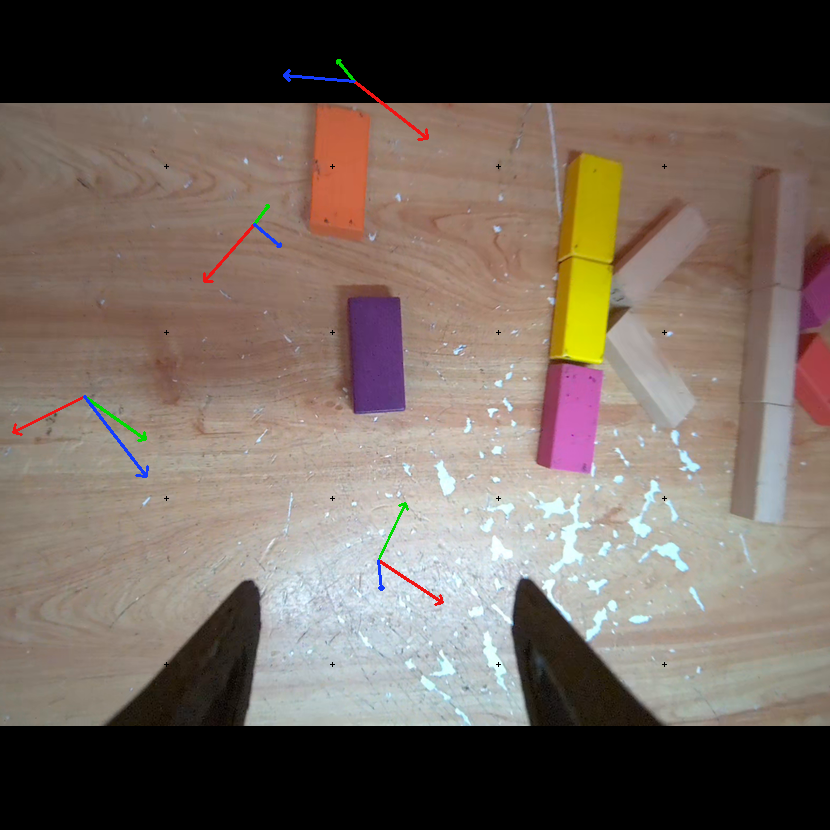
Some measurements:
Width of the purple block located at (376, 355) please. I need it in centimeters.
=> 3 centimetres
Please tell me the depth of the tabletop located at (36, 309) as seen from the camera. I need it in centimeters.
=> 18 centimetres
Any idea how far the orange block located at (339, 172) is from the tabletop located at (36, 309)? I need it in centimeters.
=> 17 centimetres
